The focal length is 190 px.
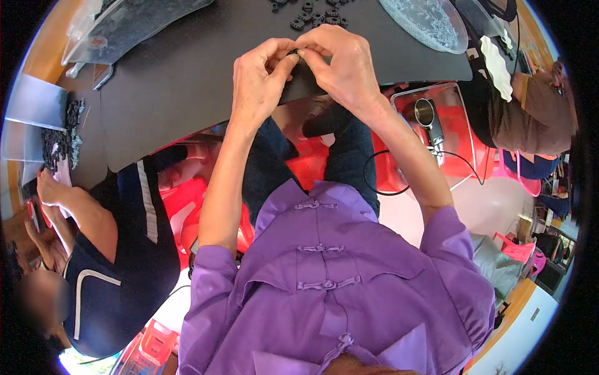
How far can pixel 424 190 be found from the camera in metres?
0.23

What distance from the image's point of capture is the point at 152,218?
0.47 m

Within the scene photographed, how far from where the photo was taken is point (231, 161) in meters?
0.22

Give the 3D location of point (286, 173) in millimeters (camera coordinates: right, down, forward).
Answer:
(-12, -12, 498)

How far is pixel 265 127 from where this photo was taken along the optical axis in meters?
0.53

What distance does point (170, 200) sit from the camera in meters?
0.78

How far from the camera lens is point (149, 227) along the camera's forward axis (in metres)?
0.46

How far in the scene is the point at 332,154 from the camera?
1.737ft

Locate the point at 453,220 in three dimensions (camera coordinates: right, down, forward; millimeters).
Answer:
(230, 60, 194)

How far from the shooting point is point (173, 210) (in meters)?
0.71

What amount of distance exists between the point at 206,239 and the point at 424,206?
351 millimetres

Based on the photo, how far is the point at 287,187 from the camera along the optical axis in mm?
439

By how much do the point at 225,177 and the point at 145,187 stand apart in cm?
47.6

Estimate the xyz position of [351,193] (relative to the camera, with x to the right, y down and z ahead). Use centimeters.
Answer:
(14.0, 3.4, 43.4)
